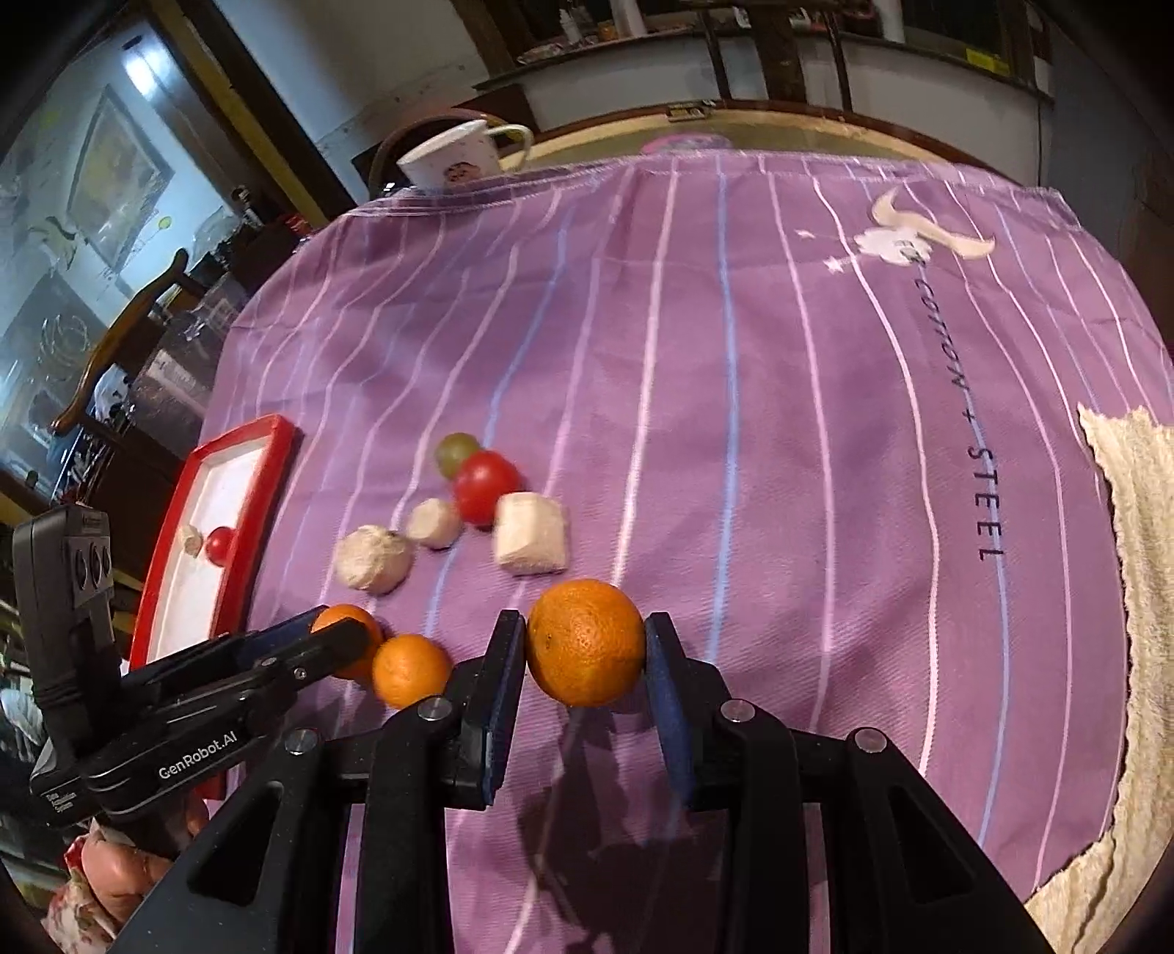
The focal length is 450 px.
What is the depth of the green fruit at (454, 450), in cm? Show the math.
Physical span ≈ 2.3 cm
Endpoints: (438, 468), (470, 435)
Apparent span = √((470 - 438)² + (468 - 435)²) = 46 px
Distance = focal length · physical span / apparent span = 450 · 2.3 / 46 = 22.5 cm
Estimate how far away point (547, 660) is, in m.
0.108
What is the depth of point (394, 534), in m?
0.212
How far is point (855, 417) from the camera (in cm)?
17.1
